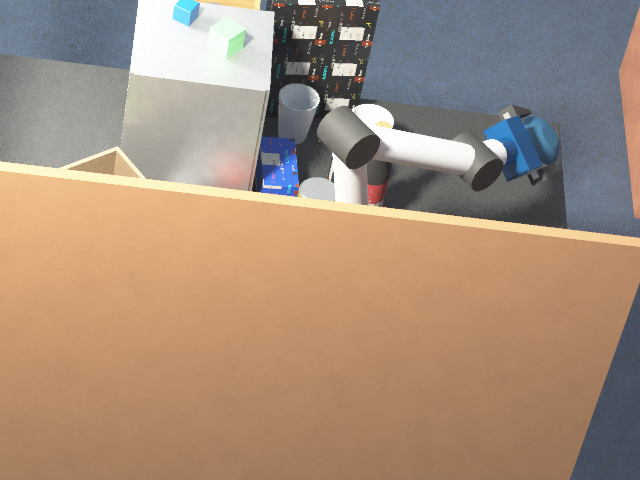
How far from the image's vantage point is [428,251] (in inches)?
149.28

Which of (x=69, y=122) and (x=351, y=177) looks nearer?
(x=351, y=177)

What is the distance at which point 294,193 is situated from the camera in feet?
14.072

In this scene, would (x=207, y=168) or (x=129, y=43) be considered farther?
(x=129, y=43)

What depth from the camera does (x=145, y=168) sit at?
13.837 feet

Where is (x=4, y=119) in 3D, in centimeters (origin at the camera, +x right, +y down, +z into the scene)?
(-58.0, -22.1, 439.6)

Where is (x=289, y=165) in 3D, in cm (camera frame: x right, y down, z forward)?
(-5.5, -13.4, 431.4)

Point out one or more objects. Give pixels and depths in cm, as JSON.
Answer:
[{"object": "block", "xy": [186, 11], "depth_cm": 414.8}, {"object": "bowl", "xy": [543, 139], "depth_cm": 429.9}]

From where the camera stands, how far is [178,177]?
166.58 inches

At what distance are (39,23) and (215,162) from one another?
1919mm

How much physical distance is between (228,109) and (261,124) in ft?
0.220

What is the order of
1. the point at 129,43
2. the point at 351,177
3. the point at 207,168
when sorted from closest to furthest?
the point at 351,177, the point at 207,168, the point at 129,43

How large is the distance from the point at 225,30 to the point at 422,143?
0.406 m

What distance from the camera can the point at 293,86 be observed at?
444.2cm

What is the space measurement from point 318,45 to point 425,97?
165.7 centimetres

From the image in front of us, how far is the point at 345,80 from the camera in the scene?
175.77 inches

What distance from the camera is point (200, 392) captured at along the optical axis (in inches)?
159.13

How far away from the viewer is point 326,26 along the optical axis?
4362mm
